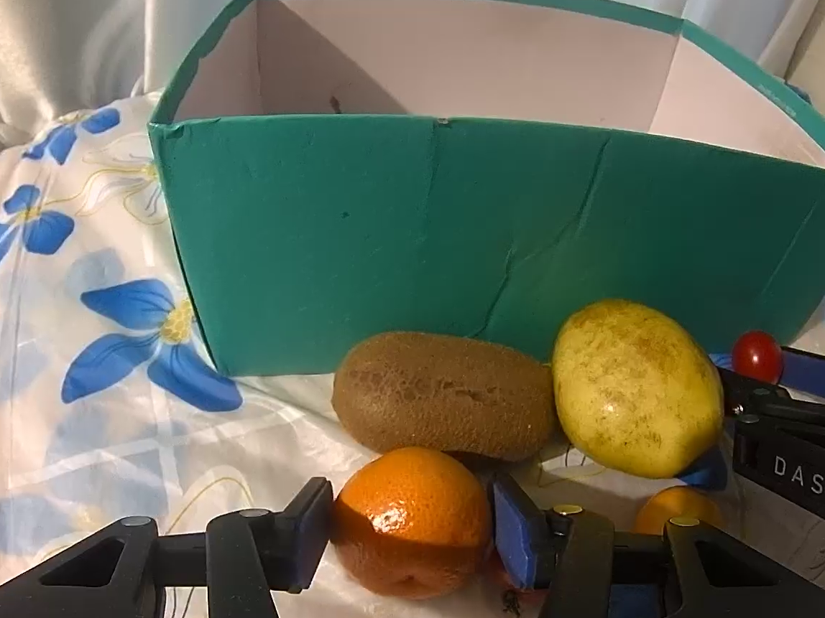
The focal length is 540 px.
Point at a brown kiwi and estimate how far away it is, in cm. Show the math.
Position in the image: (403, 387)
Opposite edges: (334, 387), (553, 402)
Size in the image = √((553 - 334)² + (402 - 387)²) = 220 px
Physical size ≈ 7.2 cm
Depth = focal length · physical size / size in the image = 540 · 7.2 / 220 = 17.7 cm
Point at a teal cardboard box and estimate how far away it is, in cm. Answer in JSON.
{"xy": [375, 154], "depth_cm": 13.3}
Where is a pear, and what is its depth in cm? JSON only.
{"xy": [634, 385], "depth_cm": 15.4}
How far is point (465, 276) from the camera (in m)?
0.171
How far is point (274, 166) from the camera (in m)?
0.133
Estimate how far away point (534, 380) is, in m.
0.173
